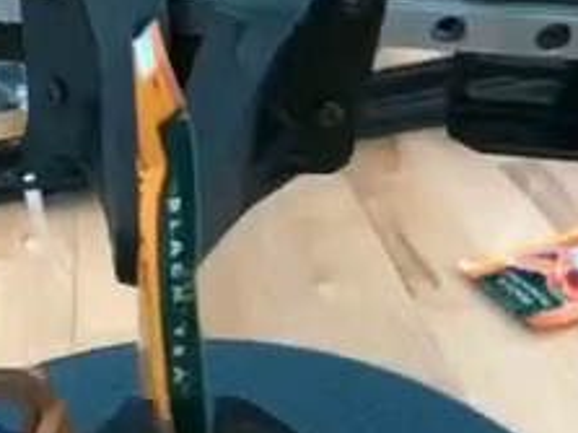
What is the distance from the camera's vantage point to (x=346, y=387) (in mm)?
414

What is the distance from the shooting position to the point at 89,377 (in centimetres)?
42.8

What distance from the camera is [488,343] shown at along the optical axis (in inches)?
17.37

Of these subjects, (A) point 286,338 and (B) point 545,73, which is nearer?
(B) point 545,73

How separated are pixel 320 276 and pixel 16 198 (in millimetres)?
246

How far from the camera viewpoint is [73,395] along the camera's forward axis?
0.417 metres

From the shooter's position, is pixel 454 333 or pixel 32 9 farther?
pixel 454 333

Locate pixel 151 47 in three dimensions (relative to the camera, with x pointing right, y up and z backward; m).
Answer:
(-0.021, 0.026, -0.129)

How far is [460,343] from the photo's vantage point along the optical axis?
442mm

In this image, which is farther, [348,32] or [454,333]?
[454,333]

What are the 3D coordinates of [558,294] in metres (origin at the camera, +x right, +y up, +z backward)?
(0.133, -0.041, -0.467)

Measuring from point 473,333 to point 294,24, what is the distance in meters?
0.321

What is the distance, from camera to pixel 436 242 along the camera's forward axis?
0.522 m

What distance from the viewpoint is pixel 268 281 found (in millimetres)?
498

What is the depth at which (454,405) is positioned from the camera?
0.401 meters

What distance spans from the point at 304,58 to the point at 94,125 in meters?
0.046

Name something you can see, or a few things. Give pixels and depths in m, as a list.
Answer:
- small flat orange tea sachet (167, 263): 0.115 m

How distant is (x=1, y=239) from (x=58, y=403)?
25.0 centimetres
